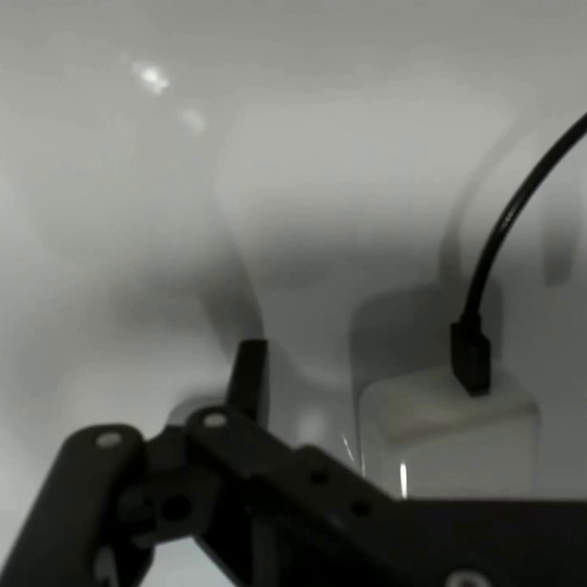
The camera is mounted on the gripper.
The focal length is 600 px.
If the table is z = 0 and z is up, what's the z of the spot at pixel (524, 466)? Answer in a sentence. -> It's 30 mm up.
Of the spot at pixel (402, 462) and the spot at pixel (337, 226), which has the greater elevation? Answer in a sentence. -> It's the spot at pixel (402, 462).
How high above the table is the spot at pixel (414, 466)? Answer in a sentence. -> Its height is 30 mm.
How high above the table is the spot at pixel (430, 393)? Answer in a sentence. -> It's 15 mm up.
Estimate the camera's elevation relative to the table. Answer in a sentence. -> It's 143 mm up.
